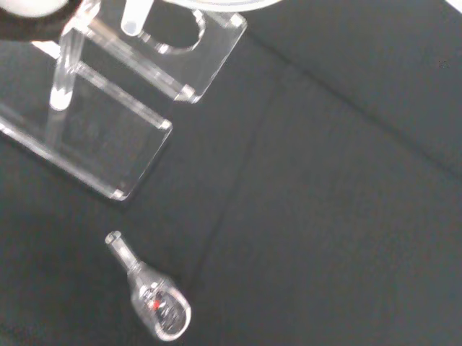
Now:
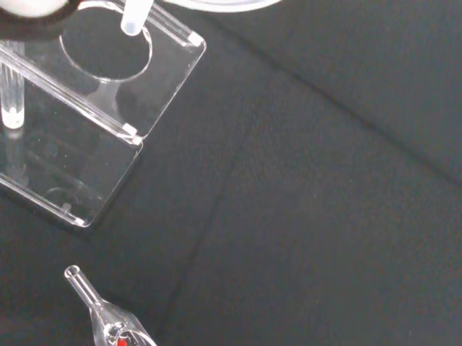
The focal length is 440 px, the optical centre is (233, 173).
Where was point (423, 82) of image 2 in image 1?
[420, 83]
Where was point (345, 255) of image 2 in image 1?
[351, 236]
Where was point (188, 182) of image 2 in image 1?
[211, 164]
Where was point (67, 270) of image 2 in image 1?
[108, 237]
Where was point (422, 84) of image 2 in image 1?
[420, 85]
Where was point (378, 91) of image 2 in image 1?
[380, 90]
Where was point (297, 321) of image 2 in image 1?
[309, 293]
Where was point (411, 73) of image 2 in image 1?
[410, 75]
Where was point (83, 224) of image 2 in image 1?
[119, 198]
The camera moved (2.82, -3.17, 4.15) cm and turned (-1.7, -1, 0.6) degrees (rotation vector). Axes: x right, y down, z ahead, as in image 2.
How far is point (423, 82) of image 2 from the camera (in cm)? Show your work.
Same point in image 1: (420, 83)
Lens distortion: small
Without the rotation = (420, 83) rotated by (1.7, 1, -0.6) degrees = (429, 67)
Shift in y = 67 − 82 = -15 px
Pixels from centre = 67 − 173 = -106 px
Depth = (focal length × move down − pixels from centre × move ahead) ÷ shift = (440 × (-3.17) − (-106) × 4.15) ÷ (-15) = (-1394.8 − (-439.9)) ÷ (-15) = -954.9 ÷ (-15) = 63.7 cm
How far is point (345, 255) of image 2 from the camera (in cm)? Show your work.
Same point in image 1: (351, 236)
Lens distortion: small
Without the rotation = (351, 236) rotated by (1.7, 1, -0.6) degrees = (359, 222)
Shift in y = 222 − 255 = -33 px
Pixels from centre = 222 − 173 = 49 px
Depth = (focal length × move down − pixels from centre × move ahead) ÷ shift = (440 × (-3.17) − 49 × 4.15) ÷ (-33) = (-1394.8 − 203.35) ÷ (-33) = -1598.15 ÷ (-33) = 48.4 cm
